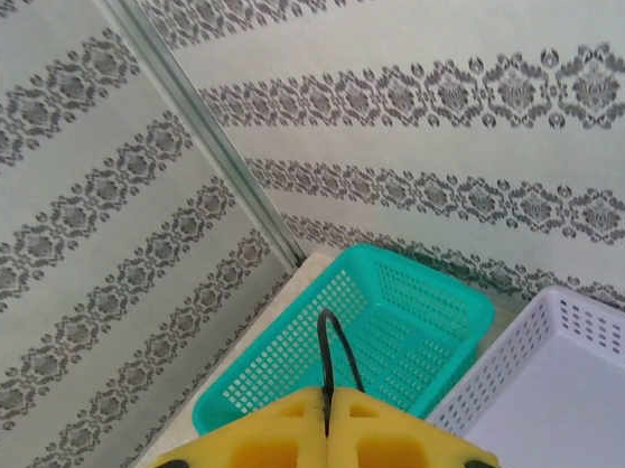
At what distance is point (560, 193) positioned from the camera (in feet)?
1.349

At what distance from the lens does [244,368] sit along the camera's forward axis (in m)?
0.618

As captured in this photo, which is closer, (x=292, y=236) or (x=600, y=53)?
(x=600, y=53)

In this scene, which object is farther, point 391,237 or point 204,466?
point 391,237

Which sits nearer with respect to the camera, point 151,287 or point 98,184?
point 98,184

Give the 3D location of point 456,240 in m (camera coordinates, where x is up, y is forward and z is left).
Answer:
(-0.008, 0.567, -0.187)

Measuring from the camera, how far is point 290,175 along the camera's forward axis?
0.716m

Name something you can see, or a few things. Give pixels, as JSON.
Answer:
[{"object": "dark cable", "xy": [322, 336]}]

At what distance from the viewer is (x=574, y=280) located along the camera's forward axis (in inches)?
19.02

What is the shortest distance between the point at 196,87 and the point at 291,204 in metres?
0.246

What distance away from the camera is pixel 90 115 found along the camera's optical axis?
63.3 cm

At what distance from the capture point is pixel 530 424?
48.4cm

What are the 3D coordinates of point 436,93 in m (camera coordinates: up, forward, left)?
(0.135, 0.421, -0.119)

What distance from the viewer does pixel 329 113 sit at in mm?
544

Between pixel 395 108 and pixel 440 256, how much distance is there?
242mm

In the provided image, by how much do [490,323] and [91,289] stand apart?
22.50 inches

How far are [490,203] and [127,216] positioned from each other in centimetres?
53.0

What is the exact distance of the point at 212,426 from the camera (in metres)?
0.577
